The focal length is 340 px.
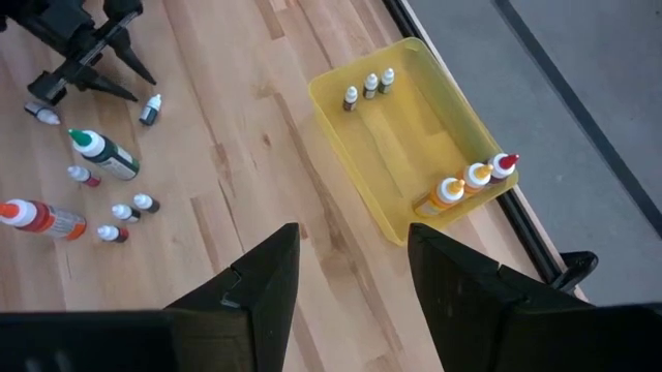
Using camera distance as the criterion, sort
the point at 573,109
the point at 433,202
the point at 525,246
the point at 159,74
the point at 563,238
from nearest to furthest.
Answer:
the point at 433,202 < the point at 525,246 < the point at 159,74 < the point at 563,238 < the point at 573,109

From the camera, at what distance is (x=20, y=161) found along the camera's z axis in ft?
1.519

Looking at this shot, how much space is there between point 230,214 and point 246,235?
0.037 m

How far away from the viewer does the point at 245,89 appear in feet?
1.700

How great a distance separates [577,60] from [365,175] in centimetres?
174.8

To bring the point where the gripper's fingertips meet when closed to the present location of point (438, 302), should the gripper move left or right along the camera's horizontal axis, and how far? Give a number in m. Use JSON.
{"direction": "right", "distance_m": 0.019}

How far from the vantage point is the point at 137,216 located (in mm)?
445

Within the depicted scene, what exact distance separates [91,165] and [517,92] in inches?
66.25

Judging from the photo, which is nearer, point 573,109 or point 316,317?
point 316,317

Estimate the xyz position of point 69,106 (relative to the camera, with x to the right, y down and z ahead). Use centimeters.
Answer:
(-38.2, -11.3, 49.2)

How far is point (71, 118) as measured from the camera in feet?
1.596

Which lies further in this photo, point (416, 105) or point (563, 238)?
point (563, 238)

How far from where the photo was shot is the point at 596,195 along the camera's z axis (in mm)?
1425

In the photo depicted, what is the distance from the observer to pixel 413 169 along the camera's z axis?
49.6cm

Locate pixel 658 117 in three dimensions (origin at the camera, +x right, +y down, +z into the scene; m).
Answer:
(1.544, -0.309, 1.566)

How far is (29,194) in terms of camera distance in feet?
1.477

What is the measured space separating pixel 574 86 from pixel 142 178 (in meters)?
1.879

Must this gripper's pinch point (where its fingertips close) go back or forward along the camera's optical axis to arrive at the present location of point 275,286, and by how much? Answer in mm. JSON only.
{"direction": "back", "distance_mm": 36}

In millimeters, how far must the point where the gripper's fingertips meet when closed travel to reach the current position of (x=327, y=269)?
351

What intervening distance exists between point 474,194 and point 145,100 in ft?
1.605

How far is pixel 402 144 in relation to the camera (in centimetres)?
50.7

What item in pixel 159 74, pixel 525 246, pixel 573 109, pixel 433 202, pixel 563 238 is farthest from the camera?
pixel 573 109

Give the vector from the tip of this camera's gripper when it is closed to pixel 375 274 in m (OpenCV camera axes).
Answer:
(0.052, 0.103, 0.339)

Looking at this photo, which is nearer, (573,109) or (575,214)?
(575,214)

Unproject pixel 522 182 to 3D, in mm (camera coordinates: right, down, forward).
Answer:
(821, -4, 1421)

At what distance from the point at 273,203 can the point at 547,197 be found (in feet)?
4.489

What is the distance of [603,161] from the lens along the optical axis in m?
1.479
